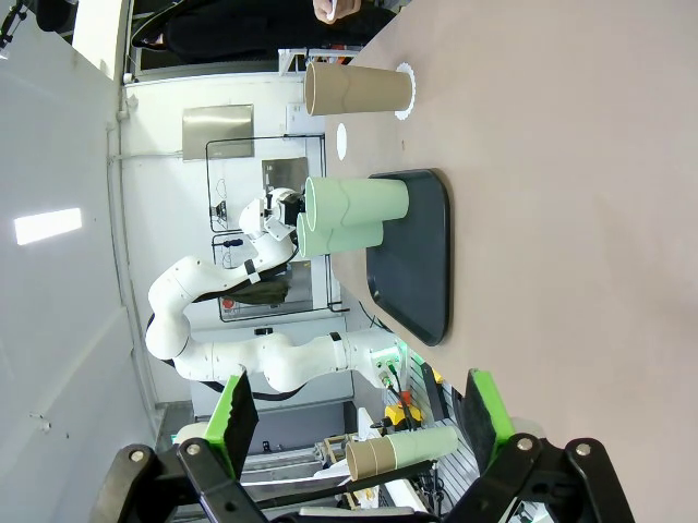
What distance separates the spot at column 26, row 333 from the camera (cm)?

189.6

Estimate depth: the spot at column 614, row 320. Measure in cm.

27.0

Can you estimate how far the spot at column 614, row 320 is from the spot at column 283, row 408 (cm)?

484.5

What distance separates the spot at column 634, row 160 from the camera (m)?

0.233

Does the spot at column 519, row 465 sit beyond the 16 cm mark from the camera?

no

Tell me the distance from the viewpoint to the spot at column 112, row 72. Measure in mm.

3129

